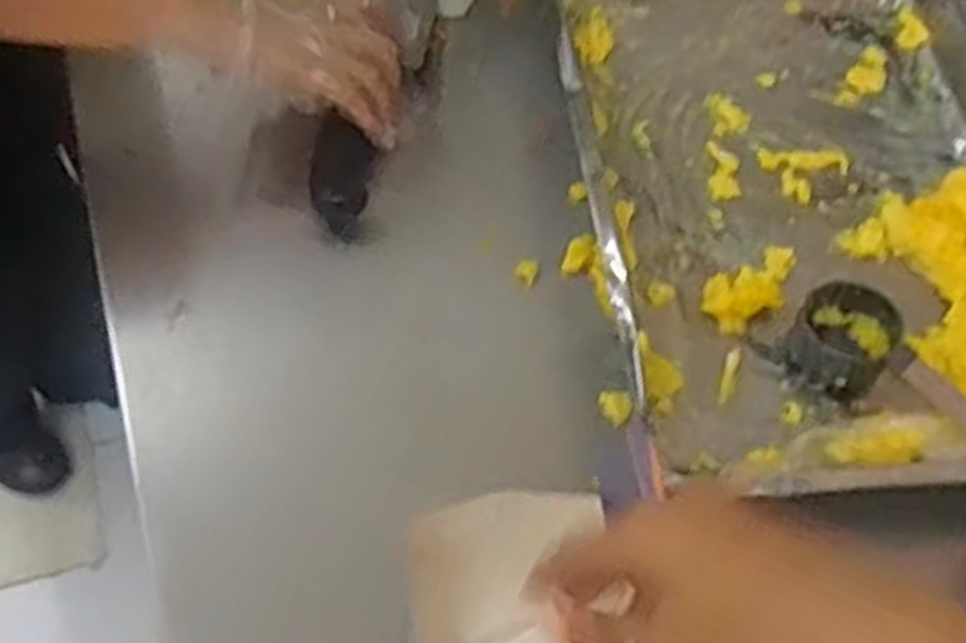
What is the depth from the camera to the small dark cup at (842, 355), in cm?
59.0
